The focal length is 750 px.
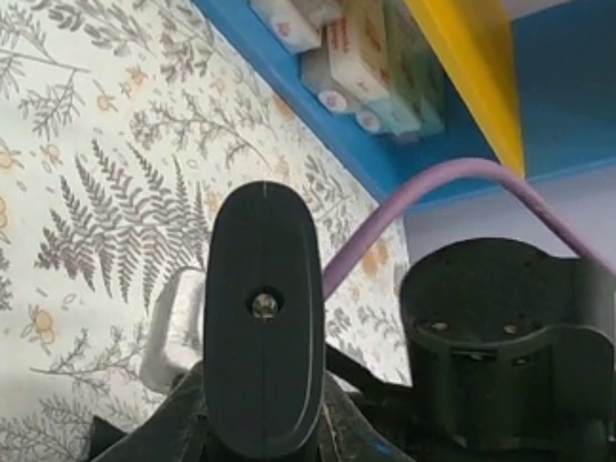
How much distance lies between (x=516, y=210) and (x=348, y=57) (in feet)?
1.018

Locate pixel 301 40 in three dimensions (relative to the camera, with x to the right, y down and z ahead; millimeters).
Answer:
(-6, -152, 616)

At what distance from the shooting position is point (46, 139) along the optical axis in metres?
0.382

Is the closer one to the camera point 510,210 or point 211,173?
point 211,173

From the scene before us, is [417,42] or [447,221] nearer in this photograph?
[417,42]

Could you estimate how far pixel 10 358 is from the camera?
33.1 centimetres

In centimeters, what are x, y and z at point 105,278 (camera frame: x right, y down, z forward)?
(-11.0, 2.6, 39.8)

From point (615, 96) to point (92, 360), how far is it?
0.562 meters

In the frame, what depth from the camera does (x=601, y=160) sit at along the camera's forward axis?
70.0 cm

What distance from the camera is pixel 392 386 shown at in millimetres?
308

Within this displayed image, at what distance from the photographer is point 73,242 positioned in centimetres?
38.2

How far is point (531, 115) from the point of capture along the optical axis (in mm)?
761

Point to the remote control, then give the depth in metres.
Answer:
(263, 307), 0.090 metres

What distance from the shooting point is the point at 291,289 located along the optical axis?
3.51 inches

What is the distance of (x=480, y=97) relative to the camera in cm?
63.3

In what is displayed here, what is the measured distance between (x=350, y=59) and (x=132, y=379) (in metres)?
0.335

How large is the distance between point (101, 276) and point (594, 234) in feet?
1.838

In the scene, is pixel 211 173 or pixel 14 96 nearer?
pixel 14 96
